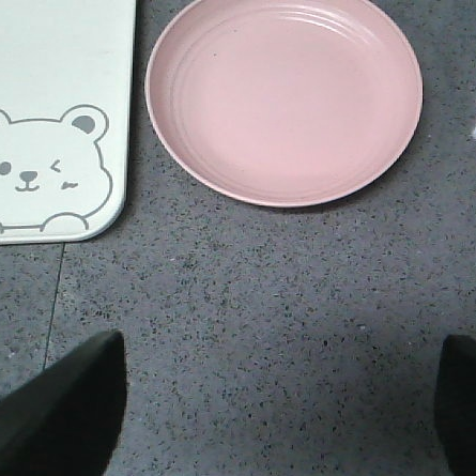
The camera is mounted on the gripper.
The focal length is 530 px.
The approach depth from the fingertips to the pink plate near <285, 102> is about 31 centimetres.
